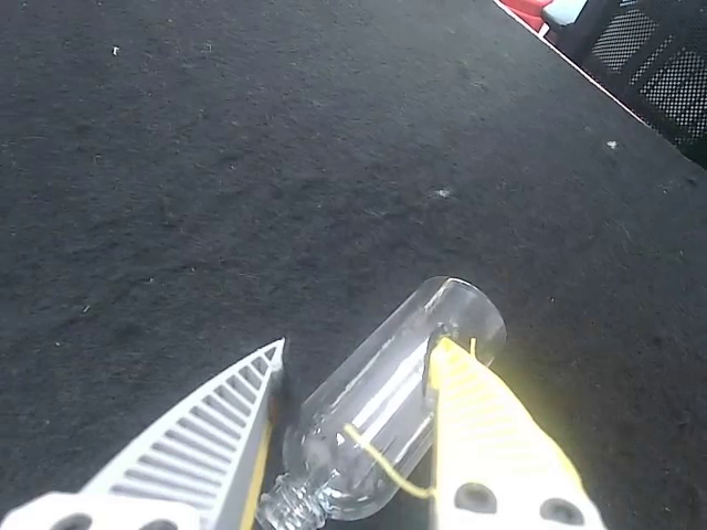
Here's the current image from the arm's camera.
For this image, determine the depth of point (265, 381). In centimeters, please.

Looks like 11.2cm.

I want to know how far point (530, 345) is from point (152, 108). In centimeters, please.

Somewhere around 21.0cm.

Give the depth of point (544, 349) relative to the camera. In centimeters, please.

That's 23.3cm.

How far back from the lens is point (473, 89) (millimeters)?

The depth is 325mm.

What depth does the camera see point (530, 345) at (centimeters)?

Its depth is about 23.2cm.

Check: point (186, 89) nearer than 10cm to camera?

no

